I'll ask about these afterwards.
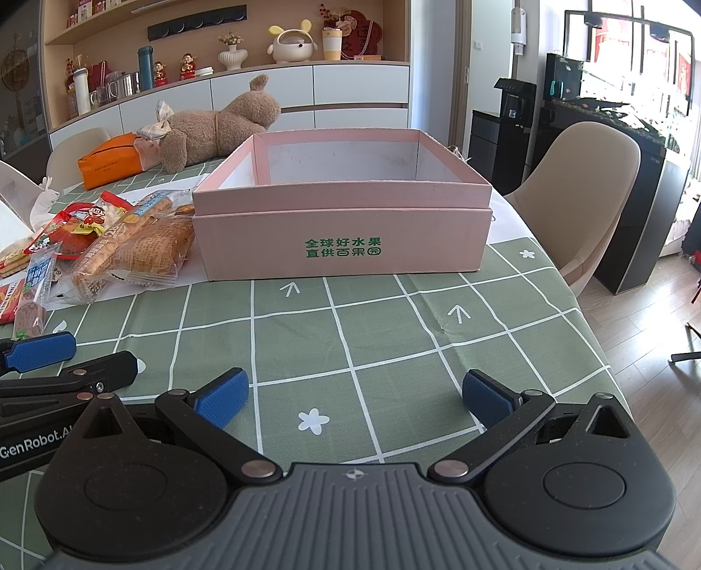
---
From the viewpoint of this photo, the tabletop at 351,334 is 18.1 cm away.
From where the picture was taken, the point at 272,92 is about 109.2 cm away.
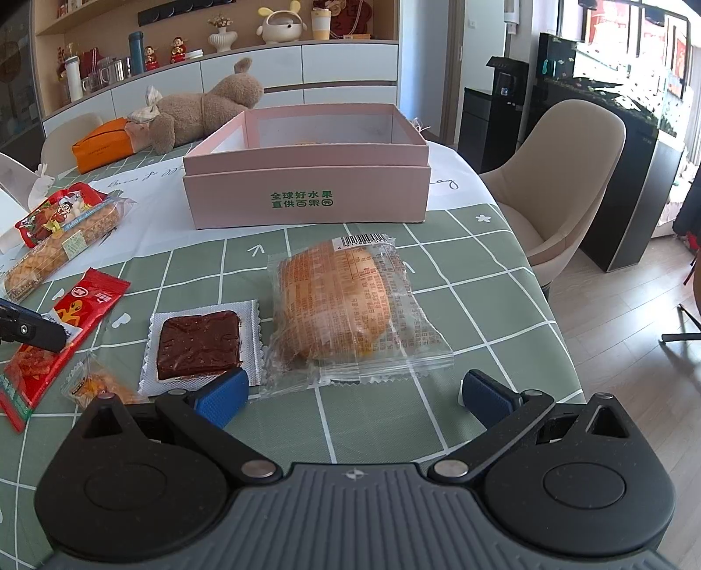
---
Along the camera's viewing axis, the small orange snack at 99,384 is 13.0 cm out.
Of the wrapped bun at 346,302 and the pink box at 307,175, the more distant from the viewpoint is the pink box.
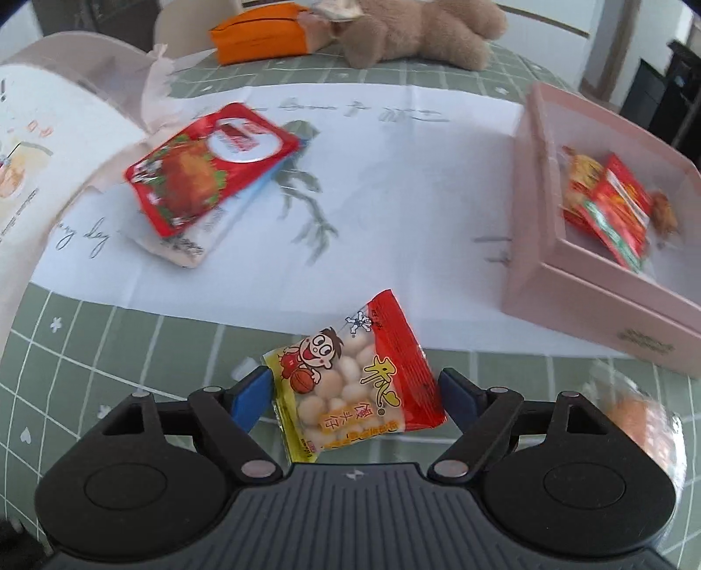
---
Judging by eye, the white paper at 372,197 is 22.1 cm from the camera.
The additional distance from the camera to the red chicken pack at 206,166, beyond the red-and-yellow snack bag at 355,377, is 8.2 cm.
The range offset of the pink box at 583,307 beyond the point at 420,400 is 2.3 cm.
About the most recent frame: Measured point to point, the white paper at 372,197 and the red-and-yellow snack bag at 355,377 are 14.0 cm apart.
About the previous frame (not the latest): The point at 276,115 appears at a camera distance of 36.2 cm.
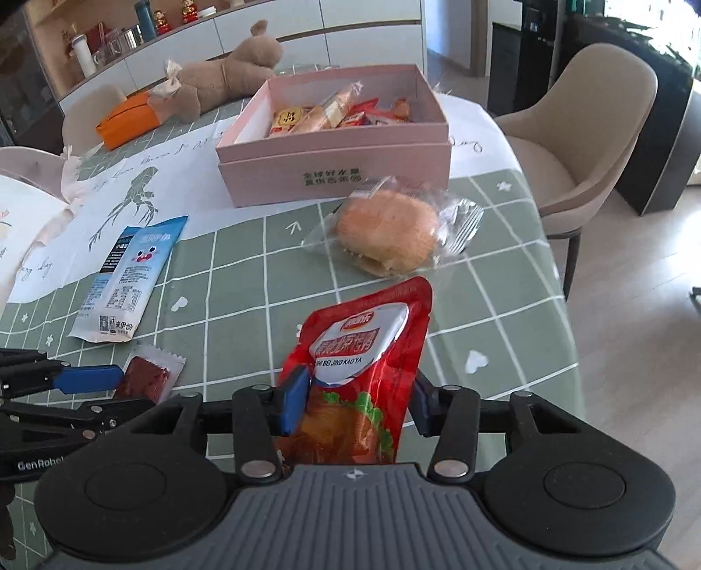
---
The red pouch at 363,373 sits 11.1 cm from the camera.
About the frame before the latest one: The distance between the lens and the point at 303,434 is 11.9 cm.
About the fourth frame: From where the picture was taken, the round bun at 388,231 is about 20.4 cm away.
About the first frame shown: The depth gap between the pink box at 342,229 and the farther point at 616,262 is 118.7 cm.
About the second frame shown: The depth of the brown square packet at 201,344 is 16.4 cm.
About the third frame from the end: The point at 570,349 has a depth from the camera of 110.2 cm.
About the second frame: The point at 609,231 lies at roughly 139.1 cm from the camera.
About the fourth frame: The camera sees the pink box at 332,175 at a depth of 26.1 cm.
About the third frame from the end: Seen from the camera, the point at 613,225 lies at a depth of 135.0 cm.
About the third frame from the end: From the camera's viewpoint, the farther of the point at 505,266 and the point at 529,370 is the point at 505,266.
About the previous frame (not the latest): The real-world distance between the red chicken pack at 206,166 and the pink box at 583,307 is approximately 25.4 cm.
